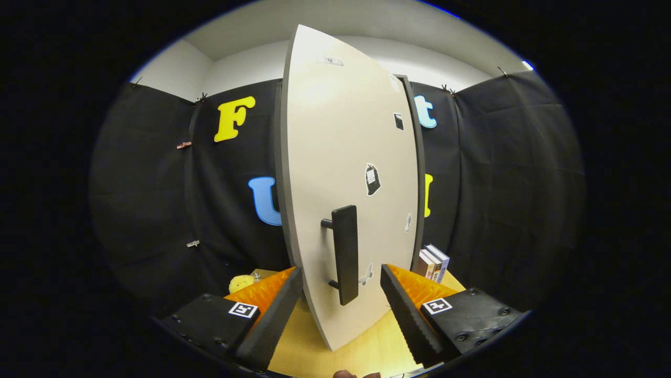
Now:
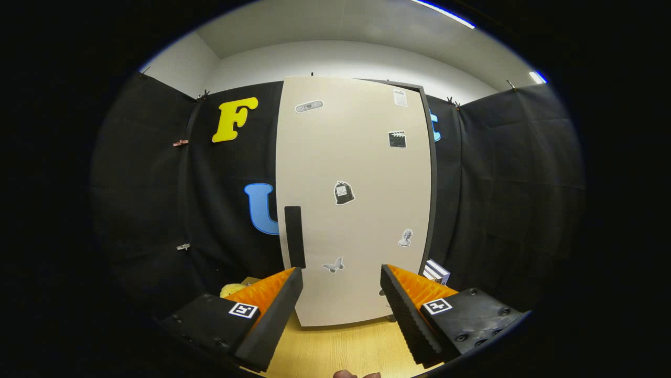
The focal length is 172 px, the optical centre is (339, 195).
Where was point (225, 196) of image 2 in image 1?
[231, 191]
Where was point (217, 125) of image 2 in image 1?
[218, 125]
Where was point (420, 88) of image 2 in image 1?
[405, 77]
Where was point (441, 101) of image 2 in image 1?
[436, 88]
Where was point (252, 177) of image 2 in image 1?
[255, 171]
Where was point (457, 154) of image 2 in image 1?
[455, 139]
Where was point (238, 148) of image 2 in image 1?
[240, 146]
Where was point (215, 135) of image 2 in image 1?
[217, 135]
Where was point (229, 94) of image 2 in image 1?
[227, 95]
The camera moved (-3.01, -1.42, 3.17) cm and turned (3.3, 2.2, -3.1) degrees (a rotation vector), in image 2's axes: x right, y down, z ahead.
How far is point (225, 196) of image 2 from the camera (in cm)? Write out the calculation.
Same point in image 1: (231, 191)
Lens distortion: too large to triangulate
Depth by eye ≈ 72.5 cm
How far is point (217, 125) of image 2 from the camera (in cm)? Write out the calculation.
Same point in image 1: (218, 125)
Lens distortion: too large to triangulate
Depth by eye ≈ 68.5 cm
